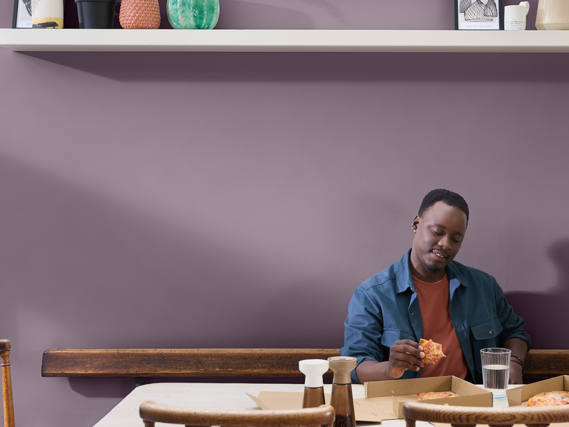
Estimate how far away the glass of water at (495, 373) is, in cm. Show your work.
Opposite edges: (495, 347), (495, 399)
Physical size ≈ 14.1 cm
Size in the image = 399 − 347 = 52 px
Focal length ≈ 1070 px
Distance from the camera = focal length × physical size ÷ size in the image = 1070 × 14.1 ÷ 52 = 290.1 cm
